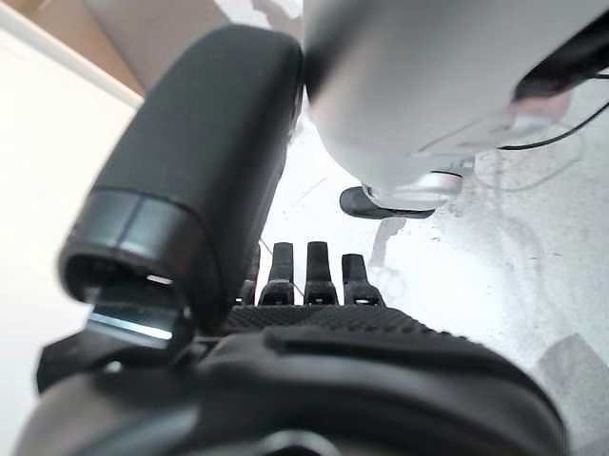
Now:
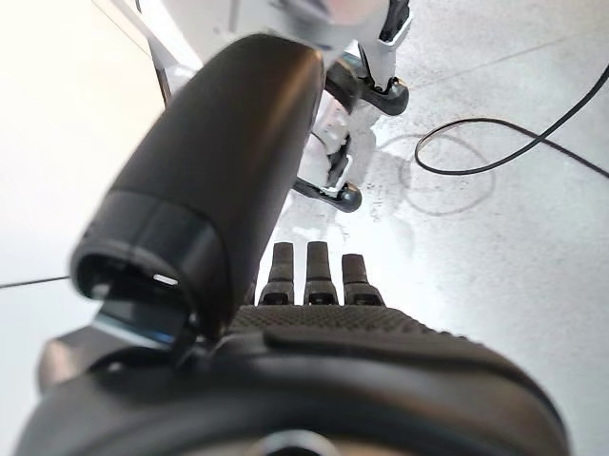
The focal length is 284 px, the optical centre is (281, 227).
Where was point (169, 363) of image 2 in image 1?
on the gripper
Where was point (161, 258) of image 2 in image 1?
on the gripper
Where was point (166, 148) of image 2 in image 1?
on the gripper
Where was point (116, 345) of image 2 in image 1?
on the gripper
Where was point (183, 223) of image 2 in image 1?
on the gripper
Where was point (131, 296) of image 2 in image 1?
on the gripper
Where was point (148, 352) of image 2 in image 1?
on the gripper
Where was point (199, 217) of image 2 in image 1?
on the gripper
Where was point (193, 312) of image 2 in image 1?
on the gripper
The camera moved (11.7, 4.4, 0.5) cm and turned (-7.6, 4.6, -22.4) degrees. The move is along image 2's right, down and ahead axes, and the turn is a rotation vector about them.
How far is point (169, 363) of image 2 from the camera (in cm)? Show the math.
Match in image 1: it moves with the camera, so can't triangulate
Estimated depth: about 5.0 cm
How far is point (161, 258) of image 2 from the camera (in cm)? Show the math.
Match in image 1: it moves with the camera, so can't triangulate
Estimated depth: about 4.7 cm
